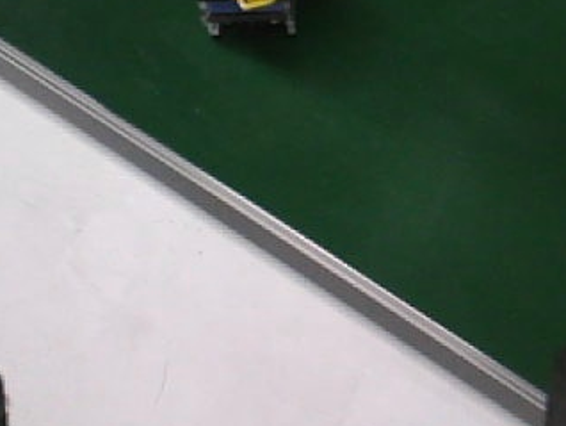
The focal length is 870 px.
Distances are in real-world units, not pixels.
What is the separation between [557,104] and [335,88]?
69mm

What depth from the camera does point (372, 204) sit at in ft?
0.88

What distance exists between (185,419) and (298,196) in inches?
4.10

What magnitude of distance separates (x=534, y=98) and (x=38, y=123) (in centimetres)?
20.3

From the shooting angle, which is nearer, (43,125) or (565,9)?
(565,9)

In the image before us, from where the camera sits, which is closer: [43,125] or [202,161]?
[202,161]

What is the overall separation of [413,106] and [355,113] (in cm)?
1.9

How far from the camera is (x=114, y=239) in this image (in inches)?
13.64

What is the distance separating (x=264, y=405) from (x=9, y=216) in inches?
5.05

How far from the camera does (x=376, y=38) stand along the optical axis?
0.28 meters

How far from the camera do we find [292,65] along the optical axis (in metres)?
0.28

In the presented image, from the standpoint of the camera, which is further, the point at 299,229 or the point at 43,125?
the point at 43,125

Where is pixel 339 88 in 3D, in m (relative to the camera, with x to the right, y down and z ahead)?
(0.018, -0.040, 0.281)

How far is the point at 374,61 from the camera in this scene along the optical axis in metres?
0.28

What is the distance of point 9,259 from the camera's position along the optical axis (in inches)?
13.74

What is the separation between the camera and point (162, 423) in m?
0.32

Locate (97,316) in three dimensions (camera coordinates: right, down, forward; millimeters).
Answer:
(-72, 40, 338)

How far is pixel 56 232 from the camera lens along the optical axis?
350 mm

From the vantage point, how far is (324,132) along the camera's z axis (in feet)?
0.91

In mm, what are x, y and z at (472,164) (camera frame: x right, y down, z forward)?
(58, -15, 269)

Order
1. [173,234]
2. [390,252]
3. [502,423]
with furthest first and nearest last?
[173,234] → [502,423] → [390,252]

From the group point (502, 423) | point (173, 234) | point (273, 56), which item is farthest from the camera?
point (173, 234)

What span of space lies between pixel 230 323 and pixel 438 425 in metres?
0.08
